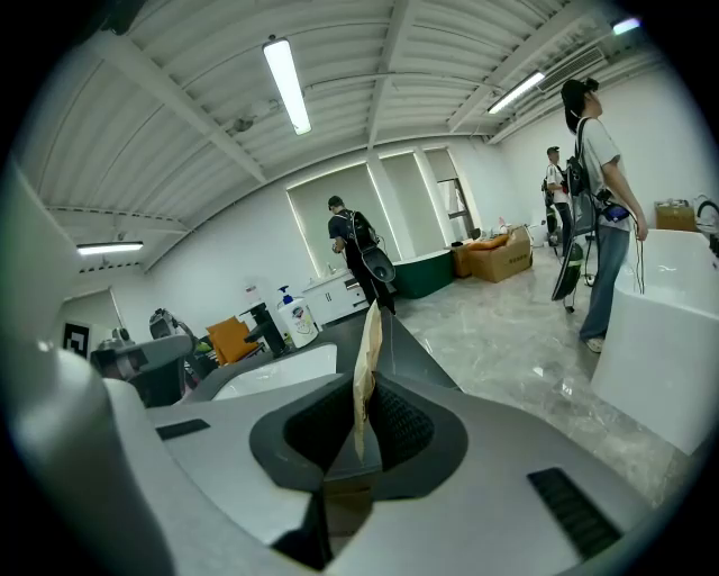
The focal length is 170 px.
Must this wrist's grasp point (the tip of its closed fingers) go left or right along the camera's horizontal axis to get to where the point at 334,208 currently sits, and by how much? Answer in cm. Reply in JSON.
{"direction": "left", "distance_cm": 33.9}

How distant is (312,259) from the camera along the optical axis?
9.805ft

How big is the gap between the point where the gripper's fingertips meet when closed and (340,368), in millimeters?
288

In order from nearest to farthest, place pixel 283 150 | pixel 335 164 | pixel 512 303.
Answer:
pixel 512 303 → pixel 283 150 → pixel 335 164

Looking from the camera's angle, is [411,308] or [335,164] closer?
[411,308]

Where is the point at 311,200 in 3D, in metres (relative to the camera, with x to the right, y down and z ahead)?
(-0.914, -1.614, 2.844)

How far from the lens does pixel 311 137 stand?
2.073 m

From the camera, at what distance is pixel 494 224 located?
3.038 metres

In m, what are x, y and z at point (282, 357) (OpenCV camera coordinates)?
(-0.260, 0.224, 0.507)

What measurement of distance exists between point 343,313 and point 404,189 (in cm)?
260.4

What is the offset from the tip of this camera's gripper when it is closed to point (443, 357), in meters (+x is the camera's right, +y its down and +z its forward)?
(0.668, 0.500, 1.142)

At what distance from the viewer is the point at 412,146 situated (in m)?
2.764

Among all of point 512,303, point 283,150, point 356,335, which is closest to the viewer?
point 356,335

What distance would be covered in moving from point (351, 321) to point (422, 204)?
3.299 m

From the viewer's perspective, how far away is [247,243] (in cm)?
271.0

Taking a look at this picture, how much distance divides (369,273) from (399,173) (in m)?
2.305

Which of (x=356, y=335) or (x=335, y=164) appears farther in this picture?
(x=335, y=164)

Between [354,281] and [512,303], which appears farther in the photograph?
[354,281]

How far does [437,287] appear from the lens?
2592 mm

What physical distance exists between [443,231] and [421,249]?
618mm

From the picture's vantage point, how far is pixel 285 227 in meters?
2.796

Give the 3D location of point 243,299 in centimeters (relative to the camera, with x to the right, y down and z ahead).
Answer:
(-223.2, 20.4, 282.6)

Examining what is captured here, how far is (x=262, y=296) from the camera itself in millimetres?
2880

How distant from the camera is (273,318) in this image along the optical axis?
297.0cm

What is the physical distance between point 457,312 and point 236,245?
3684mm

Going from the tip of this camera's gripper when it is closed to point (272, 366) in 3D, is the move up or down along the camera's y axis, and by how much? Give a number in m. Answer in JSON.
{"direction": "down", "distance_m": 0.195}

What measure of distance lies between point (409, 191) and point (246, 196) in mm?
3101
